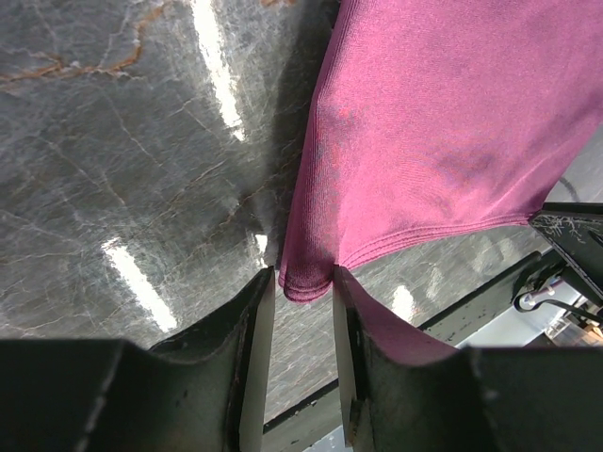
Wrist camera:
How far is the cloth at pixel <455, 108> from where the fingertips are? Measure in cm. Just the number.
Answer: 9.9
